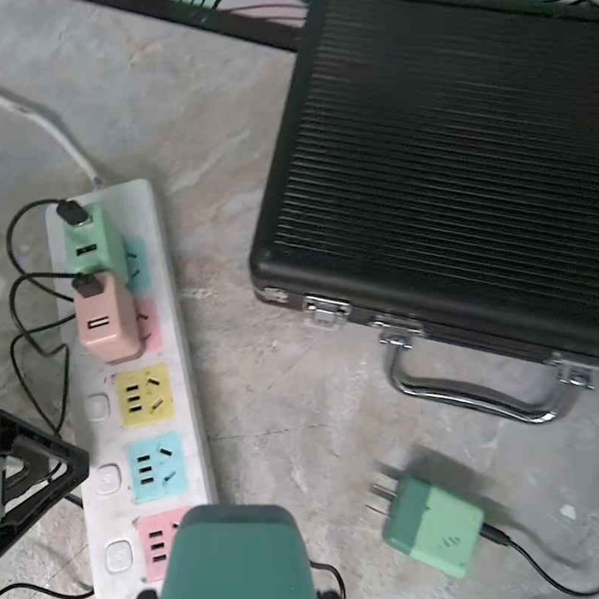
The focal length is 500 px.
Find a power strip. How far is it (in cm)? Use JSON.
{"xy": [102, 434], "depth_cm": 31.1}
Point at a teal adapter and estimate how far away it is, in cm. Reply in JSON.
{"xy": [229, 561], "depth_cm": 8.3}
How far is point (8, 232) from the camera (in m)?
0.38
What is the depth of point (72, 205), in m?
0.28
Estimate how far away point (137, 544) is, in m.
0.29
